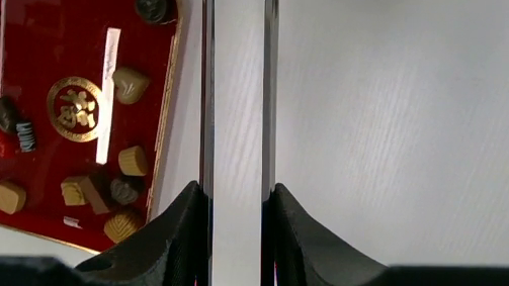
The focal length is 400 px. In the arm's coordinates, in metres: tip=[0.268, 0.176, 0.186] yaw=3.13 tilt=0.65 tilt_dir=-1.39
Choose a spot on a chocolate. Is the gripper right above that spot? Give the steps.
Chocolate: at (5, 112)
Going straight down, the gripper lands at: (270, 115)
Error right in the image: about -0.222 m
Error up in the image: about -0.004 m
Image right, in the arm's axes = (cos(yaw), sin(yaw)) = (cos(3.13), sin(3.13)) = (-1.000, 0.012)
Image up, in the arm's axes = (-sin(yaw), cos(yaw)) = (-0.012, -1.000)
Move = error right * image right + error up * image up = -0.222 * (-1.000, 0.012) + (-0.004) * (-0.012, -1.000) = (0.222, 0.001) m
Target = tip + move = (0.268, 0.176) + (0.222, 0.001) = (0.490, 0.177) m
Length of the move = sqrt(0.222^2 + 0.001^2) = 0.222 m
Lined up (within 0.02 m)? 0.222 >= 0.02, so no
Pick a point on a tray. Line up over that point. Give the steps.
Tray: at (55, 21)
Going straight down, the gripper lands at: (270, 115)
Error right in the image: about -0.173 m
Error up in the image: about 0.070 m
Image right, in the arm's axes = (cos(yaw), sin(yaw)) = (cos(3.13), sin(3.13)) = (-1.000, 0.012)
Image up, in the arm's axes = (-sin(yaw), cos(yaw)) = (-0.012, -1.000)
Move = error right * image right + error up * image up = -0.173 * (-1.000, 0.012) + 0.070 * (-0.012, -1.000) = (0.172, -0.072) m
Target = tip + move = (0.268, 0.176) + (0.172, -0.072) = (0.440, 0.104) m
Length of the move = sqrt(0.172^2 + (-0.072)^2) = 0.186 m
Lined up already (within 0.02 m)? 0.186 >= 0.02, so no
